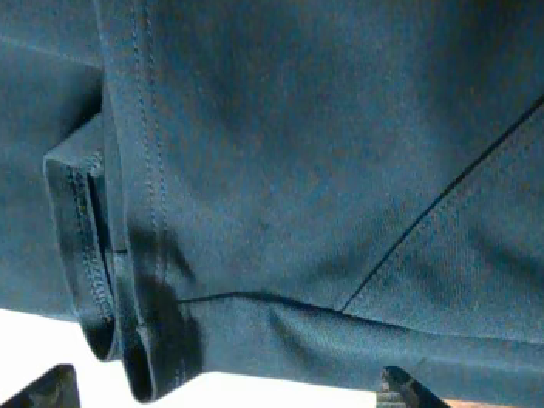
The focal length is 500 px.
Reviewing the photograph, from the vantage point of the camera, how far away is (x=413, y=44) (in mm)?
119

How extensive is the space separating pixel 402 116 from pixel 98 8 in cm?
7.5

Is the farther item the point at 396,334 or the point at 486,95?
the point at 396,334

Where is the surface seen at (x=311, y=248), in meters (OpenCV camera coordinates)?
(0.011, 0.012, 0.143)

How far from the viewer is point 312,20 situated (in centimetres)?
11.6

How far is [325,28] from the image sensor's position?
4.61 inches

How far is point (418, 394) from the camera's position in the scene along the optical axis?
0.082 m

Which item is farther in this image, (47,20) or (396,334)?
(396,334)

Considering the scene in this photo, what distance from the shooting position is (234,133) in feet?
0.416

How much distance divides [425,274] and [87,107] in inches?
4.20

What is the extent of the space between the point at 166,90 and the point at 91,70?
35mm

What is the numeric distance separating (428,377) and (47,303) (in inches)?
5.18

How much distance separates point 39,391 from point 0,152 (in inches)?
4.03

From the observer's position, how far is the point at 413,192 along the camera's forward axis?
0.135m

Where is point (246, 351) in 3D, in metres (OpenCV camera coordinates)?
(-0.008, 0.048, 0.161)

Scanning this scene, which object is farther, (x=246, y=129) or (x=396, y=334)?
(x=396, y=334)

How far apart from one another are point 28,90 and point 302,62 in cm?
8.2

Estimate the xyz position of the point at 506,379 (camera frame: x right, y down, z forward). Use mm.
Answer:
(78, 59, 172)

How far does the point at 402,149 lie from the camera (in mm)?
131

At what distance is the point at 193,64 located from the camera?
116mm

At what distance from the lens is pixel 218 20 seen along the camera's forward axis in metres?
0.113
